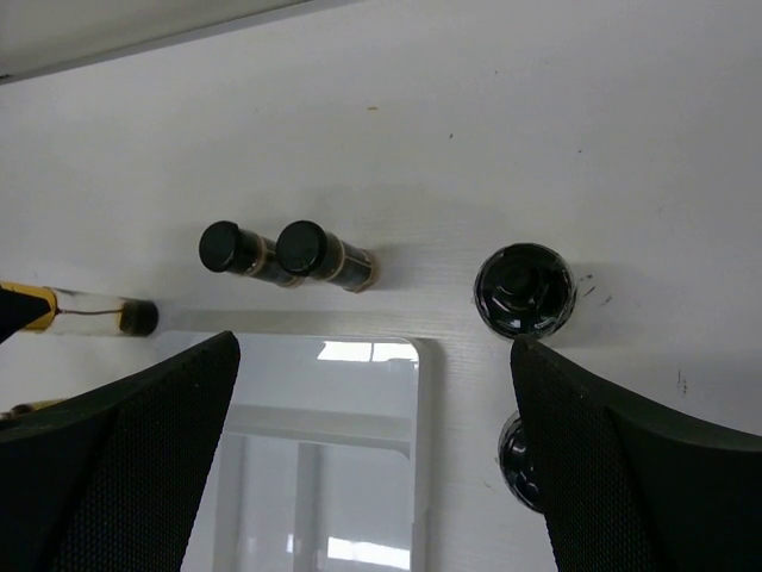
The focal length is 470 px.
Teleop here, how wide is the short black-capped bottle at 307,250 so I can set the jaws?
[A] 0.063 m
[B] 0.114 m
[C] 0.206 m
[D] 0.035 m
[D]
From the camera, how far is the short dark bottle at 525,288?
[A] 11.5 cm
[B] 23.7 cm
[B]
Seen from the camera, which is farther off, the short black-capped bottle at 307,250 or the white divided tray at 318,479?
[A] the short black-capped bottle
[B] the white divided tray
[B]
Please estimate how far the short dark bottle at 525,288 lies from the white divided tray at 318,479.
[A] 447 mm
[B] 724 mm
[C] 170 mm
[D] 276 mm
[D]
